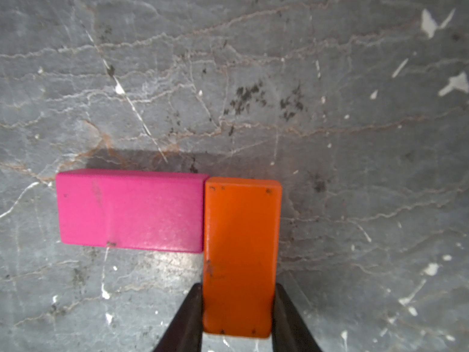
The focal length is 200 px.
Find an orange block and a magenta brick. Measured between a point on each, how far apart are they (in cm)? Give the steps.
Orange block: at (241, 202), depth ≈ 7.7 cm
Magenta brick: at (120, 208), depth ≈ 8.0 cm
Gap across the image ≈ 4.8 cm
Depth gap = 8.0 - 7.7 = 0.3 cm
Distance = √(gap across the image² + depth gap²) = √(4.8² + 0.3²) = 4.8 cm
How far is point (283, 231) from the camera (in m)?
0.092
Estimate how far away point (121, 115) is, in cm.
9.1
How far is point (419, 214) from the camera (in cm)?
8.7
